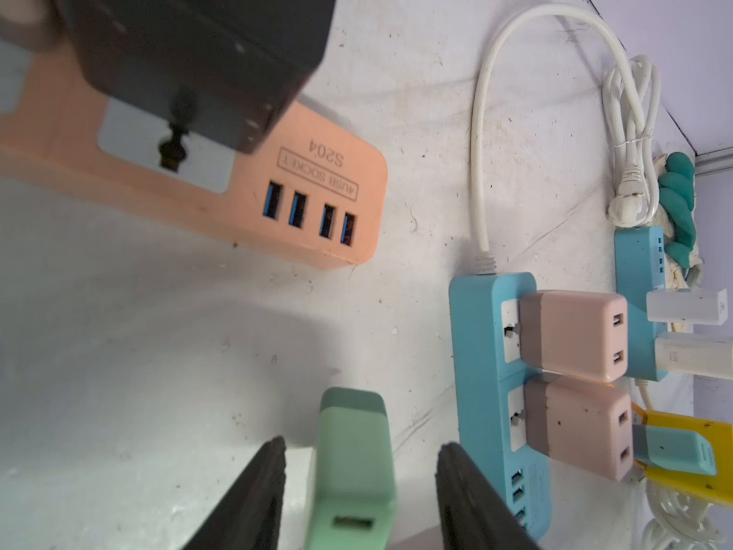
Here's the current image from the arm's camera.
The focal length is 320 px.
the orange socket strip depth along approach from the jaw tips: 0.022 metres
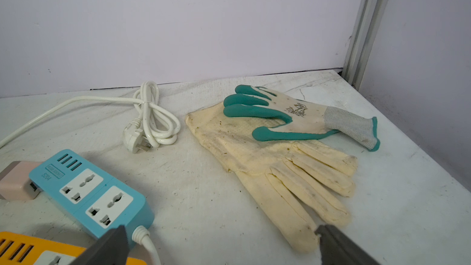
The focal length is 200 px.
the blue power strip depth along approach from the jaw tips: 0.102 metres
